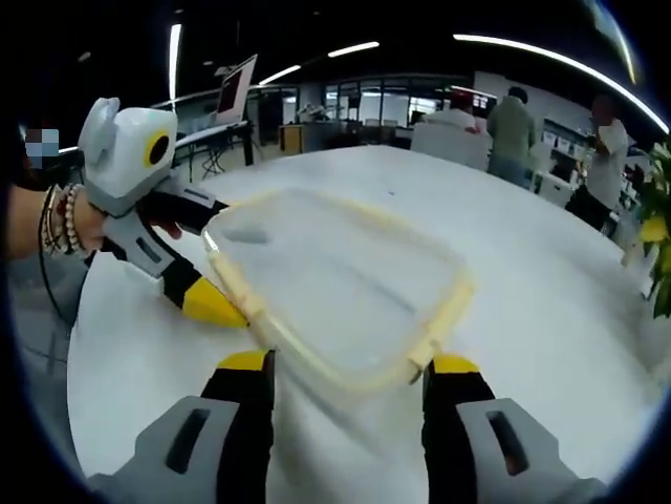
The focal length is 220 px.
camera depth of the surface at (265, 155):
4.24 m
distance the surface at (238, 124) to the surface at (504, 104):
2.25 m
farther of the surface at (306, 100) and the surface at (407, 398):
the surface at (306, 100)
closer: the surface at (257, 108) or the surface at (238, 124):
the surface at (238, 124)
